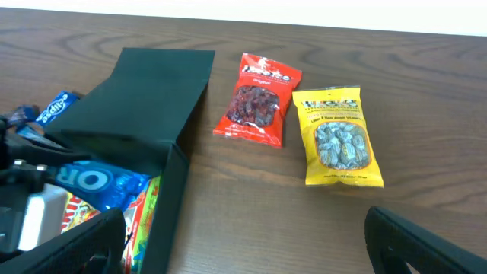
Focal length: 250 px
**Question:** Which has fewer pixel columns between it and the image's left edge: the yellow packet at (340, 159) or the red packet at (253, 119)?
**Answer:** the red packet

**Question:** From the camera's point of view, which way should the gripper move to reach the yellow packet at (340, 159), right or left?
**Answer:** right

